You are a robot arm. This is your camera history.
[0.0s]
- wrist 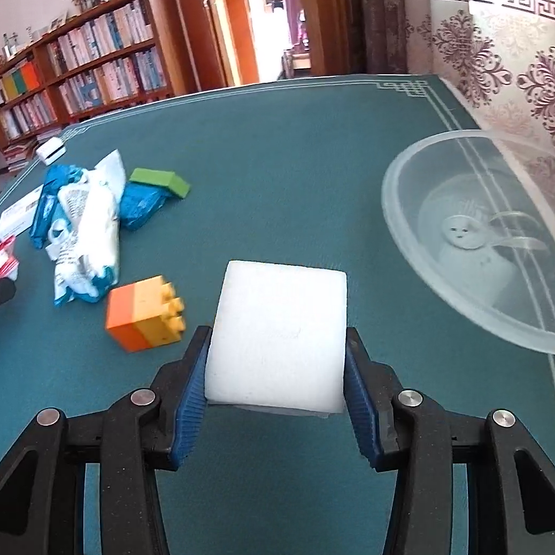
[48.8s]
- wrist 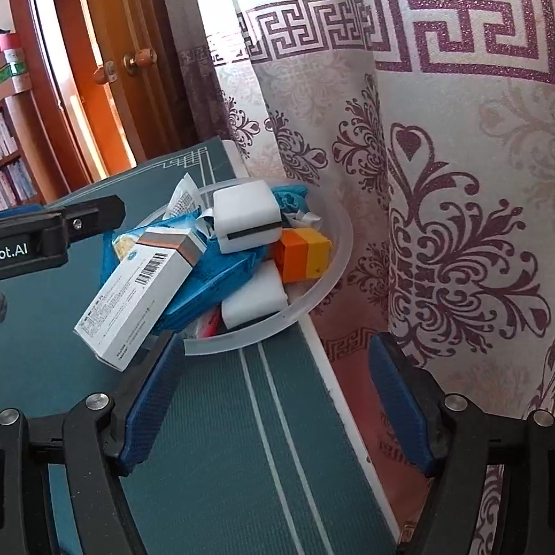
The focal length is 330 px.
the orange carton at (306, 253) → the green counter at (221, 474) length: 0.169 meters
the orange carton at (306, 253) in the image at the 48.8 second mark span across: 0.046 meters
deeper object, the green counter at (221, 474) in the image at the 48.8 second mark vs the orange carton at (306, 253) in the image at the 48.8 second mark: The orange carton
